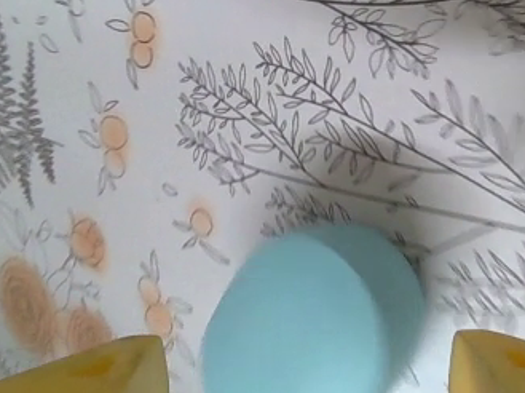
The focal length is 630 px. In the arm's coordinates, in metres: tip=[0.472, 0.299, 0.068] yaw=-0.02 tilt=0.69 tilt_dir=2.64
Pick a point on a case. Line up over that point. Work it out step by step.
Case: at (310, 339)
Where the gripper would land: (451, 257)
Error right in the image ~ -0.019 m
Error up in the image ~ -0.012 m
Image right, in the arm's axes = (cos(yaw), sin(yaw)) = (cos(-0.02), sin(-0.02)) = (1.000, -0.020)
Image up, in the arm's axes = (-sin(yaw), cos(yaw)) = (0.020, 1.000)
Move = error right * image right + error up * image up = -0.019 * (1.000, -0.020) + (-0.012) * (0.020, 1.000) = (-0.019, -0.012) m
New position = tip + move = (0.472, 0.299) + (-0.019, -0.012) = (0.453, 0.287) m
Length of the move = sqrt((-0.019)**2 + (-0.012)**2) = 0.022 m
Lined up to begin with (within 0.02 m)? 0.022 >= 0.02, so no
